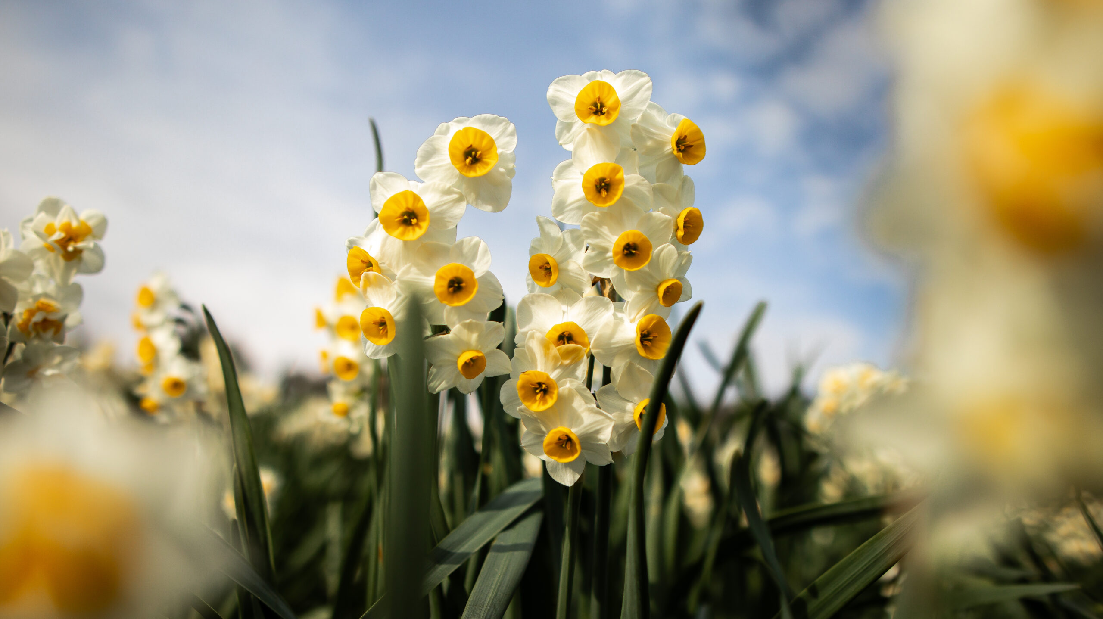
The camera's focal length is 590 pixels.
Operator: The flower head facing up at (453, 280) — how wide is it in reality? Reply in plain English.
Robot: About 3.2cm.
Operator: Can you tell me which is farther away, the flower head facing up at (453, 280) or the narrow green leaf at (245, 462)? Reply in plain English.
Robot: The narrow green leaf, it's more distant.
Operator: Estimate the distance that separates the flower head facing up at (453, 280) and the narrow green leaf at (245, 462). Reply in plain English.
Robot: Approximately 12.4cm.
